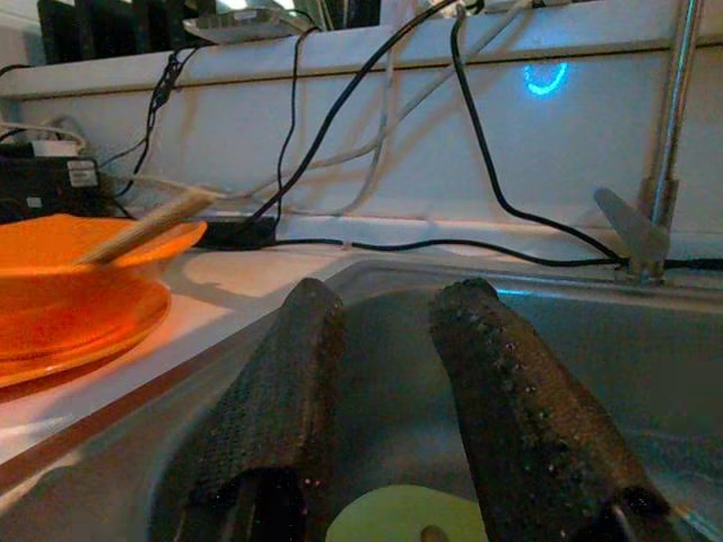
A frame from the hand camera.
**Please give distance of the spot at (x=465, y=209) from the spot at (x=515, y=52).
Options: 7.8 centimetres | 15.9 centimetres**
15.9 centimetres

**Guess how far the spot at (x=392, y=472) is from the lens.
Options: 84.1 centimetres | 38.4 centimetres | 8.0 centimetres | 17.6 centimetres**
38.4 centimetres

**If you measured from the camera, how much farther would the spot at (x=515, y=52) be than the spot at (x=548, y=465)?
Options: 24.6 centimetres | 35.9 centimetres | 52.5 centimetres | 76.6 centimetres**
35.9 centimetres

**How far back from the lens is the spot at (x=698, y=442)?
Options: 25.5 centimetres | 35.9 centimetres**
35.9 centimetres

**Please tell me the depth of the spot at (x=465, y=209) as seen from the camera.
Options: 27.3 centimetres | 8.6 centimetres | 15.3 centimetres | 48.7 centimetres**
48.7 centimetres

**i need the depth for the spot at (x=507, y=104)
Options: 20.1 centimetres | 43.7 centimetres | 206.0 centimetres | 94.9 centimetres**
43.7 centimetres

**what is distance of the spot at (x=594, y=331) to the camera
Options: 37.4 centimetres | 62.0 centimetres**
37.4 centimetres

